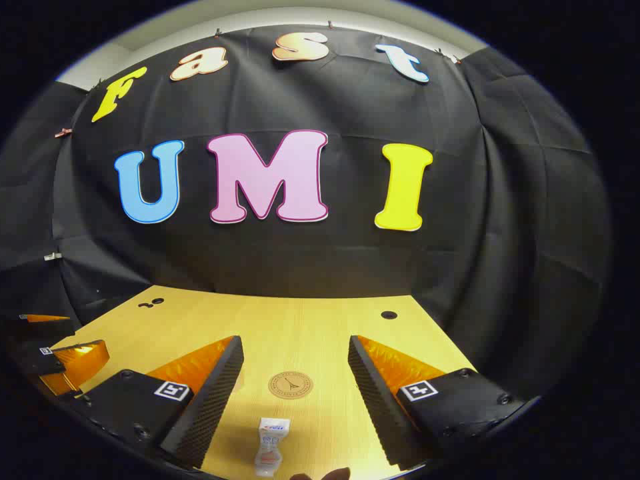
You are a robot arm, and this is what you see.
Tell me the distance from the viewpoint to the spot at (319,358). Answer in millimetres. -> Roughly 394 millimetres from the viewpoint.
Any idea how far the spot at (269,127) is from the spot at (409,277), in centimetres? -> Somewhere around 70.1 centimetres.
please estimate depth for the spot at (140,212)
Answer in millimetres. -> I'd say 538 millimetres.
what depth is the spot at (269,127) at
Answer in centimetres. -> I'd say 51.2 centimetres.
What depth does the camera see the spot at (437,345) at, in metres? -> I'd say 0.390 metres.
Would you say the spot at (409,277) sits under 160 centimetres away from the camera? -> Yes.
